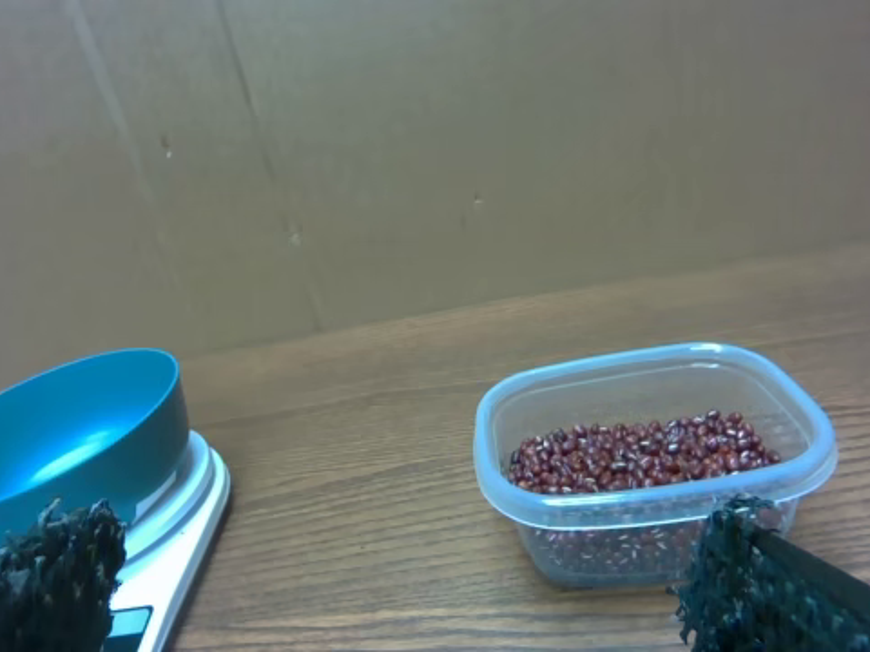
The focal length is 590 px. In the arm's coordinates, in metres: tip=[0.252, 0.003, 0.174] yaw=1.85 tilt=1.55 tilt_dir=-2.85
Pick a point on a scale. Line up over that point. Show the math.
Scale: pixel (178, 513)
Where the gripper would land: below the picture
Error right in the picture ≈ -0.184 m
Error up in the picture ≈ 0.204 m
Picture right, in the arm's axes = (cos(yaw), sin(yaw)) = (cos(1.85), sin(1.85)) = (-0.276, 0.961)
Picture up, in the arm's axes = (-sin(yaw), cos(yaw)) = (-0.961, -0.276)
Move = error right × picture right + error up × picture up = -0.184 × (-0.276, 0.961) + 0.204 × (-0.961, -0.276) = (-0.145, -0.233) m
New position = tip + move = (0.252, 0.003) + (-0.145, -0.233) = (0.107, -0.230) m
Distance to move = √((-0.145)² + (-0.233)²) = 0.274 m
Lined up before the move (within 0.02 m)? 0.274 ≥ 0.02, so no
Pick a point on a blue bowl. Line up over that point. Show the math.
Blue bowl: pixel (75, 437)
Where the gripper would land: below the picture
Error right in the picture ≈ -0.288 m
Error up in the picture ≈ 0.280 m
Picture right, in the arm's axes = (cos(yaw), sin(yaw)) = (cos(1.85), sin(1.85)) = (-0.276, 0.961)
Picture up, in the arm's axes = (-sin(yaw), cos(yaw)) = (-0.961, -0.276)
Move = error right × picture right + error up × picture up = -0.288 × (-0.276, 0.961) + 0.280 × (-0.961, -0.276) = (-0.190, -0.354) m
New position = tip + move = (0.252, 0.003) + (-0.190, -0.354) = (0.062, -0.351) m
Distance to move = √((-0.190)² + (-0.354)²) = 0.402 m
Lined up before the move (within 0.02 m)? 0.402 ≥ 0.02, so no
